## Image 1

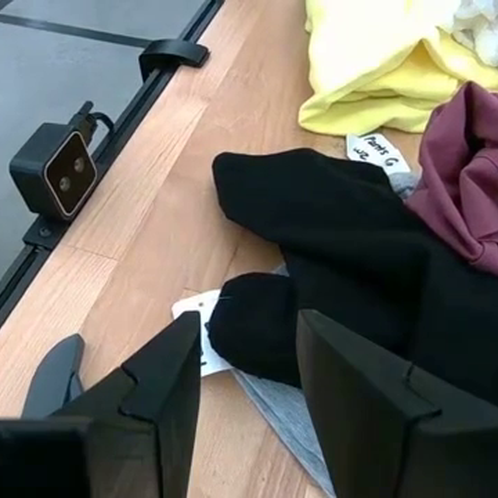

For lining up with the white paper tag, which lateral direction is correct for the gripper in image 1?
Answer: right
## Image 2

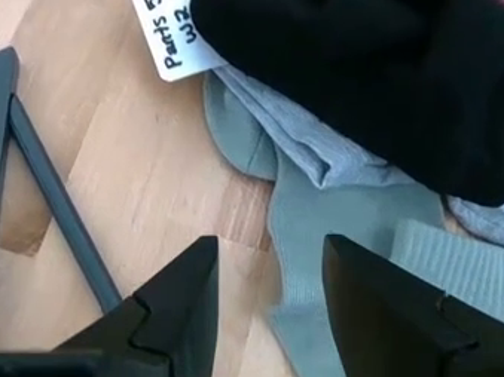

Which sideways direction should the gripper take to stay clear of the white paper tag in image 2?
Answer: right
